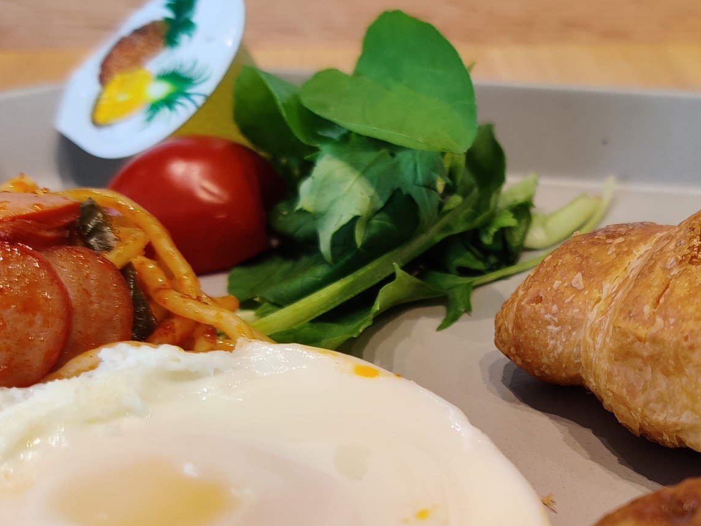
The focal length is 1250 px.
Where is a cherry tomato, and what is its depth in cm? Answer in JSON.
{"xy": [205, 198], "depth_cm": 21.7}
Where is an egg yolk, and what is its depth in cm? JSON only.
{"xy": [143, 504], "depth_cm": 14.7}
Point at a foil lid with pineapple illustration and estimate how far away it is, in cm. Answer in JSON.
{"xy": [155, 70], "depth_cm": 24.3}
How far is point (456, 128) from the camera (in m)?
0.208
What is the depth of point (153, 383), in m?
0.164
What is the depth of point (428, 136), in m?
0.207
